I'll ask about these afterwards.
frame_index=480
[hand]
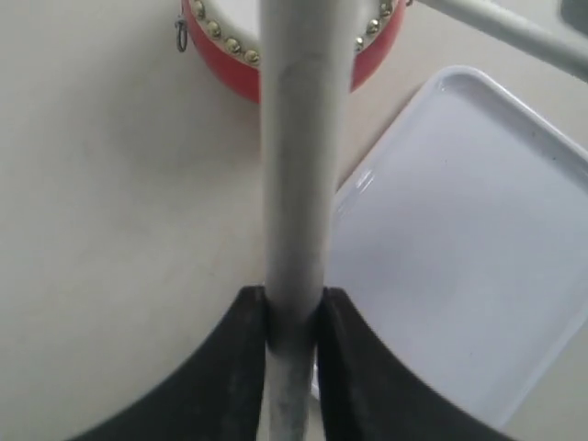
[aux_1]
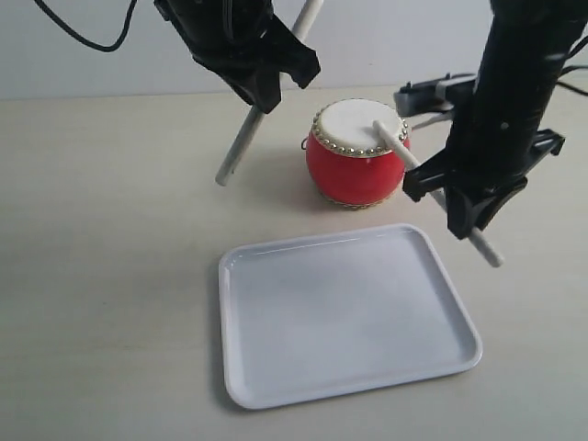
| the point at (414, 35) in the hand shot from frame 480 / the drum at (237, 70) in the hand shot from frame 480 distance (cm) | 17 |
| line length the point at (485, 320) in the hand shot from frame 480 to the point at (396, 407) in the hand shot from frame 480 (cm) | 31 |
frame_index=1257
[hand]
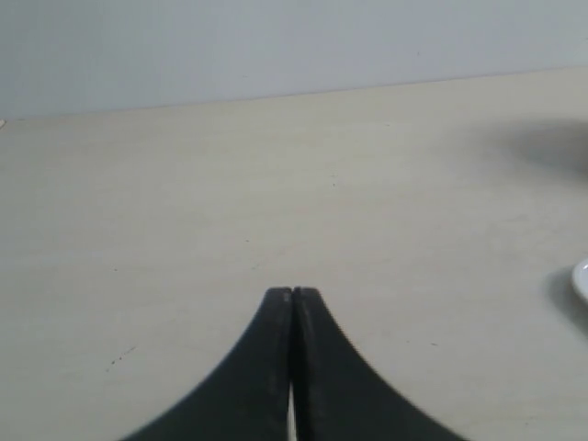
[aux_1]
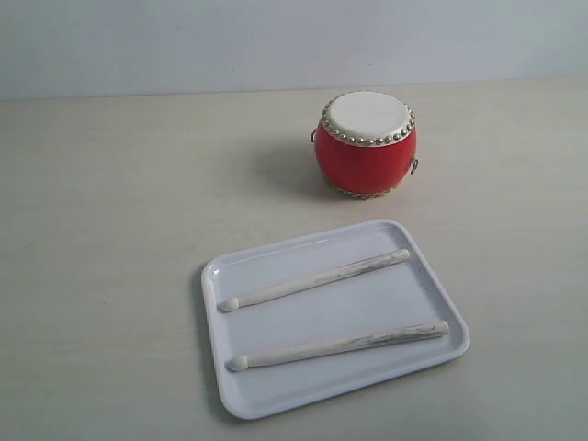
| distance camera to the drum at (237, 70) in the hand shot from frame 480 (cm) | 25 |
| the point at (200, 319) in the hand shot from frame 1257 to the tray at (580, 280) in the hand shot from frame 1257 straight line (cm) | 29 |
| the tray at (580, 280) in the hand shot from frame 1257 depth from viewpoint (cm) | 34 |
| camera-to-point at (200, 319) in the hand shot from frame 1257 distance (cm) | 34 |
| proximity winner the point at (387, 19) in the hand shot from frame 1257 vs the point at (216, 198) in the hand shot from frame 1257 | point at (216, 198) in the hand shot from frame 1257 |
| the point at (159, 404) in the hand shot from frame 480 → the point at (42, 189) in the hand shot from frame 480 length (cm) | 33 |
